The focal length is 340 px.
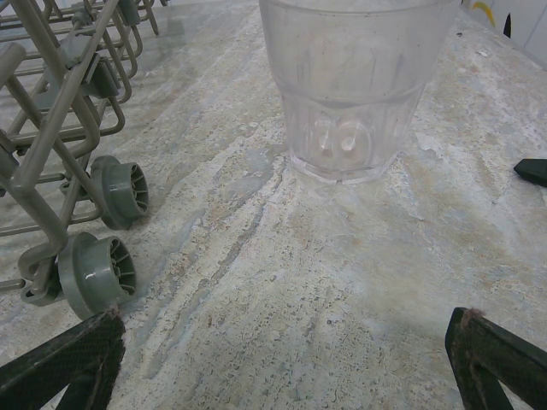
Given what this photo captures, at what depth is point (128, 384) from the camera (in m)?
0.12

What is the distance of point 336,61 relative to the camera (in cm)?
12.4

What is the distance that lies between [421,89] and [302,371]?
0.13 meters

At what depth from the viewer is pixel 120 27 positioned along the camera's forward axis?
205 mm

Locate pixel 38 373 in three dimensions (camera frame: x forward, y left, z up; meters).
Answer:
(0.064, 0.046, -0.033)

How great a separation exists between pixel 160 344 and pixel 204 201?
3.01 inches

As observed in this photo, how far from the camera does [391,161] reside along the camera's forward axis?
0.18 metres

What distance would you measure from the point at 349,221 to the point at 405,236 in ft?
0.09

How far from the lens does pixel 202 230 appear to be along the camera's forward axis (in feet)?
0.55

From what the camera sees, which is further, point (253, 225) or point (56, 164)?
point (56, 164)

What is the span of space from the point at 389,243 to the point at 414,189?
0.134 ft

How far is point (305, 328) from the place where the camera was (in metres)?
0.13

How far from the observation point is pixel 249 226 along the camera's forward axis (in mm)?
166

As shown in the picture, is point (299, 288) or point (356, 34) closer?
point (356, 34)

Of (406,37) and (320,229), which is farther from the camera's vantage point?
(320,229)

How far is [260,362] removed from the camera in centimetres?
12.2

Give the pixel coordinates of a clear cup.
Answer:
(355, 85)

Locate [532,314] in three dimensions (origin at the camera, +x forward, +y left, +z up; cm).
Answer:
(12.9, -9.9, -4.3)
